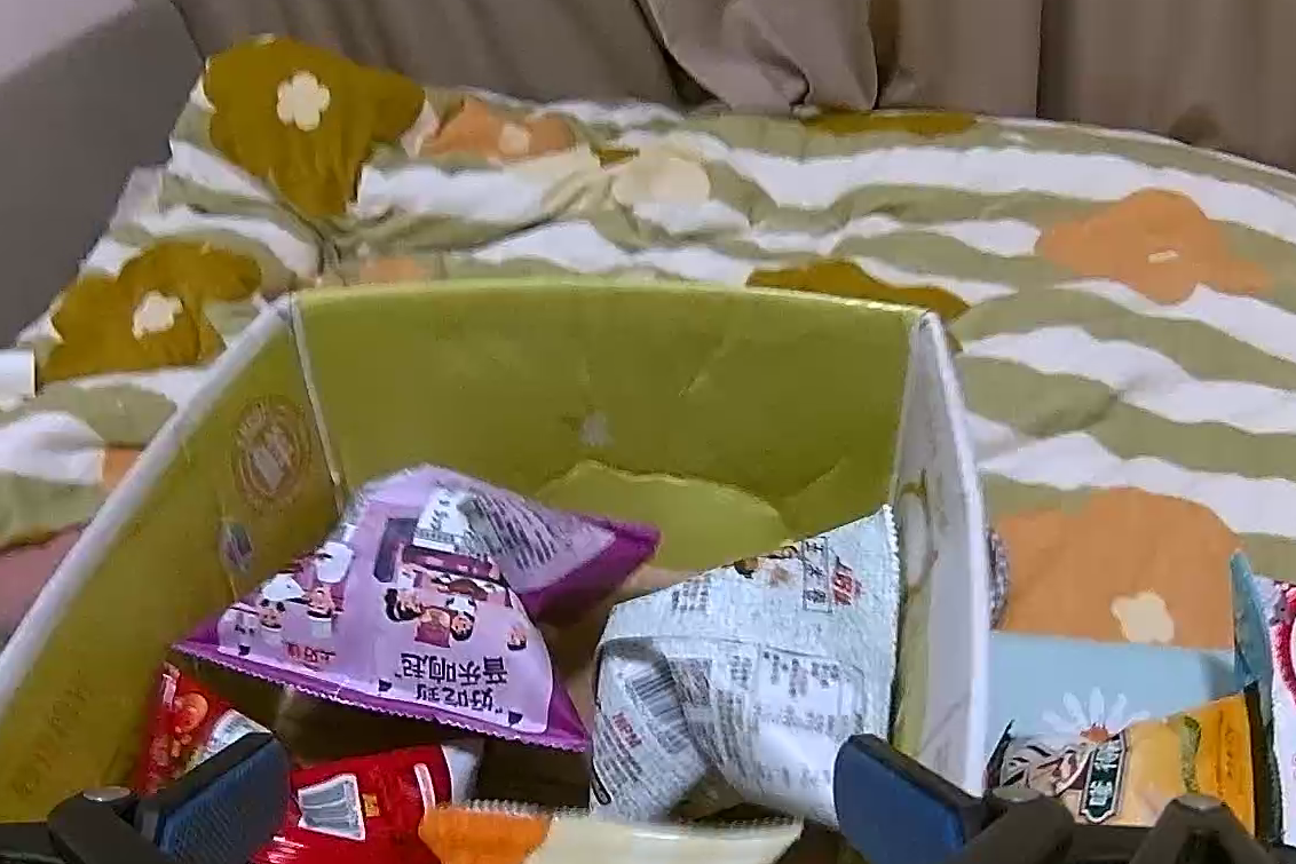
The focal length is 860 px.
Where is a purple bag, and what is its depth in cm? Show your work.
Position in the image: (417, 608)
Edges: (385, 712), (453, 473)
Span in the image = √((453 - 385)² + (712 - 473)²) = 248 px
Real span ≈ 8.0 cm
Depth = focal length × real span / span in the image = 860 × 8.0 / 248 = 27.7 cm
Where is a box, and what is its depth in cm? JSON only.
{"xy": [742, 422], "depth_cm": 29.9}
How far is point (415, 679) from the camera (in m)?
0.26
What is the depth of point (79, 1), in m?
1.09
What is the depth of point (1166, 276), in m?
0.66
